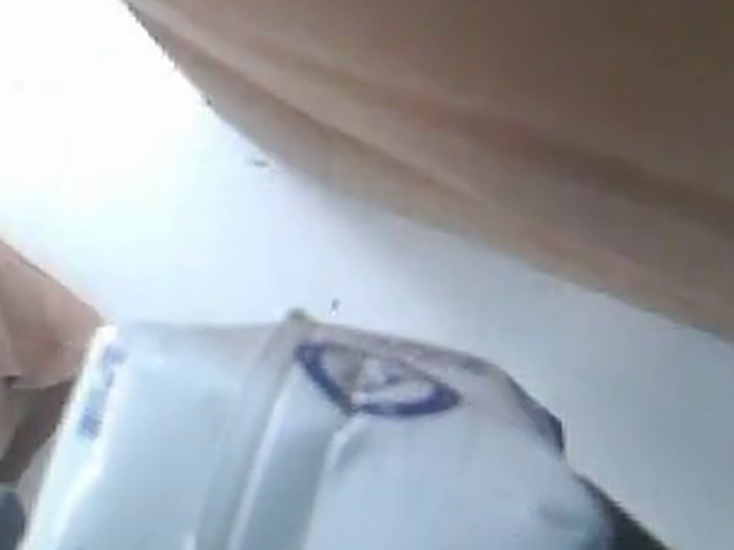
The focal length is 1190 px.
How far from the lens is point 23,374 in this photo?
232 mm

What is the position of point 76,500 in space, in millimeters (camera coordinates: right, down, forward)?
(-20, 16, 83)

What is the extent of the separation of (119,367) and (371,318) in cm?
17.9

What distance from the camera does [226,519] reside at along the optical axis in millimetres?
82

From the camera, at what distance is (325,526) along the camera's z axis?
8.2 centimetres

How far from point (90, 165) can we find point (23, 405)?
6.3 centimetres

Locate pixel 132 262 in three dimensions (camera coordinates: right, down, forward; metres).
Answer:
(-0.054, -0.003, 0.269)

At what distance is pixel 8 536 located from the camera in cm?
10.3

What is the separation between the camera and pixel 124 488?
3.25 inches

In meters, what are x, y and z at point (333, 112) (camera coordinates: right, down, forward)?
(-0.005, -0.022, 0.164)

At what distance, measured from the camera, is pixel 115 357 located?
0.086 metres

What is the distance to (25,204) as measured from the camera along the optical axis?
0.273 meters

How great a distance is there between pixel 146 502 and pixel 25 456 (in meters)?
0.179

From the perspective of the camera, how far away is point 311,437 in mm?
83

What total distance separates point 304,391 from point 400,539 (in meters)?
0.012

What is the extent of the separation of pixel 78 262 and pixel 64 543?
19.5 centimetres

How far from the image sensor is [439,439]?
8.5 centimetres

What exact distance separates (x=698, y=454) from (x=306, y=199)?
0.322 feet
